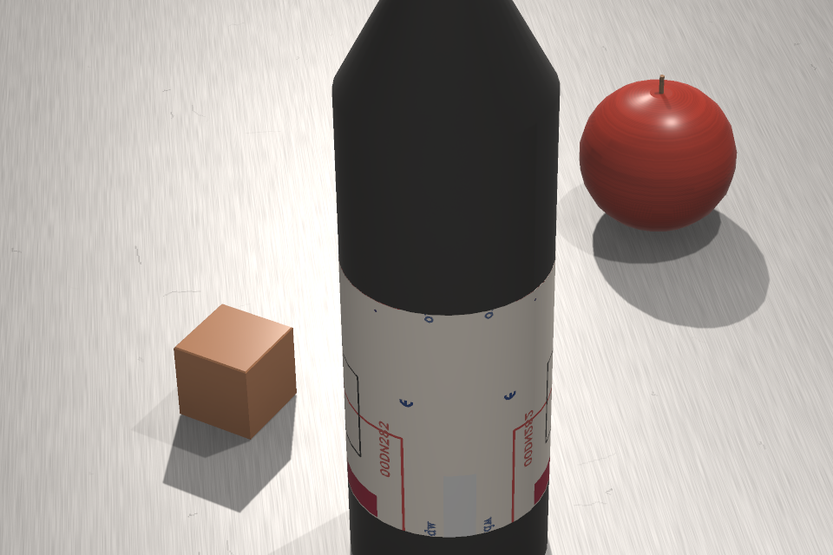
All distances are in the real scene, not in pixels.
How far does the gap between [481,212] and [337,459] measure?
23.3cm

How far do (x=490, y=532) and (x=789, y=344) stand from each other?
0.790 ft

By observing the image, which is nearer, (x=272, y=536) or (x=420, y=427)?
(x=420, y=427)

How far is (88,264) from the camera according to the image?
3.801 feet

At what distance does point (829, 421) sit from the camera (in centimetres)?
104.3

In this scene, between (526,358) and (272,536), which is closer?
(526,358)

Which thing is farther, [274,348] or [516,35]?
[274,348]

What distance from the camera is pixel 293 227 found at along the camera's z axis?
1.19 metres

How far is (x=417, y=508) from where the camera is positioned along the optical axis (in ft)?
3.00

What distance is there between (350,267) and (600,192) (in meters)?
0.31

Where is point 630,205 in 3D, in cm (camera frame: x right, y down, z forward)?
(11.1, -3.7, 114.2)

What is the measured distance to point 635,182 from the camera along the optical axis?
1.13 meters

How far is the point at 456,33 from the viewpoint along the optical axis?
0.81 m

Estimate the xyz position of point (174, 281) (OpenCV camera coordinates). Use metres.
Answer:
(-0.126, 0.002, 1.145)

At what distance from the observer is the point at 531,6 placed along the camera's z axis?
1387 millimetres

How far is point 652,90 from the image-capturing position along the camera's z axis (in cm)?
114.8

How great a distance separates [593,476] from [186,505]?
0.615 ft
